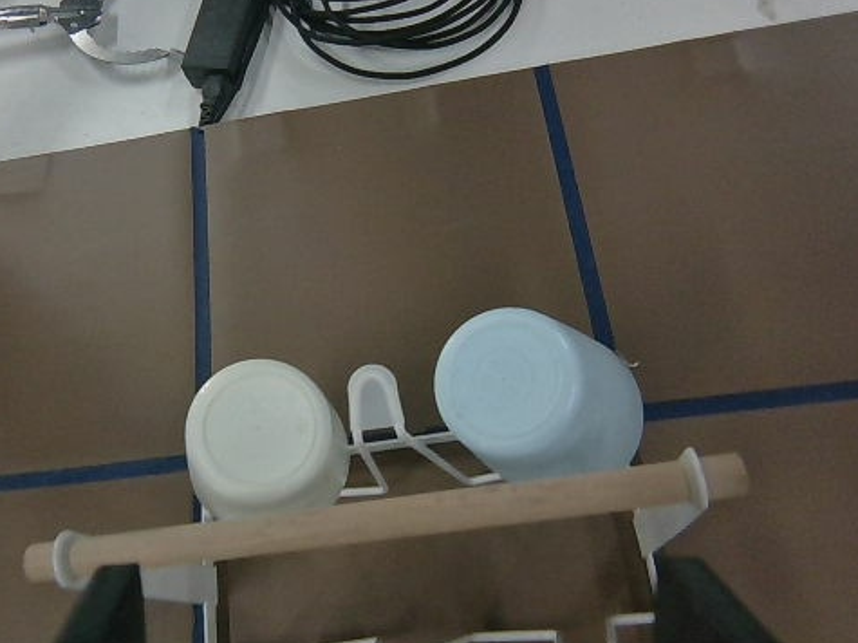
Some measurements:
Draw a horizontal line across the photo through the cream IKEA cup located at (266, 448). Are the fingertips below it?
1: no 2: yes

2

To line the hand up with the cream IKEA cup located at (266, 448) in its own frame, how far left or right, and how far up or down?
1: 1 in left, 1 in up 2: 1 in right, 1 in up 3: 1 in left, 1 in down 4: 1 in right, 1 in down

3

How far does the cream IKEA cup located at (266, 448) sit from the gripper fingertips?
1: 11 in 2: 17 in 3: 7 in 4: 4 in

3

